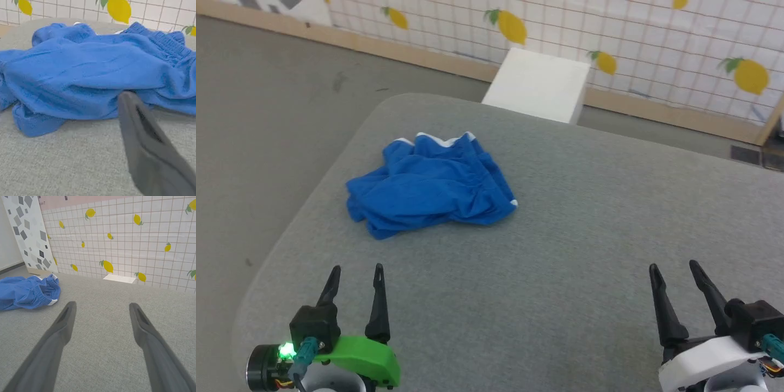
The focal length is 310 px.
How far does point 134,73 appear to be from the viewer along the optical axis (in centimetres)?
28.5

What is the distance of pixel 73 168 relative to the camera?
260 millimetres

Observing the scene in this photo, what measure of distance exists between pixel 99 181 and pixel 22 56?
0.128m

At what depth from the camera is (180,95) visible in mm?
293

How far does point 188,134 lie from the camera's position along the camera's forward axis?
0.301 m

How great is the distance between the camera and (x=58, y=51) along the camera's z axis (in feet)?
0.936

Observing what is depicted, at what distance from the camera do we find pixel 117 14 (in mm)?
1022

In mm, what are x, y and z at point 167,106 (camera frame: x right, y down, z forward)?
(64, 7, 305)

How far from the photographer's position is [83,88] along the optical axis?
280mm

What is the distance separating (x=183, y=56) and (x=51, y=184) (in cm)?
17.9

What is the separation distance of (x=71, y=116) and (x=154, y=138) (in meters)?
0.182

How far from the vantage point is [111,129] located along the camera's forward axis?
0.298 meters

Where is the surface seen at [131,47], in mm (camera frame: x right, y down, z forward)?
(30, -48, 297)

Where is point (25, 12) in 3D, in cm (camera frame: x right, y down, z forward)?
(-26.5, -31.6, 109.1)

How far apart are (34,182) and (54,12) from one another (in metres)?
0.906

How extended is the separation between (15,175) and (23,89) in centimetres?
7.7

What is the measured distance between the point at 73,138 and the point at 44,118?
32 millimetres

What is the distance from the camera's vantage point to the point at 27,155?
267 millimetres
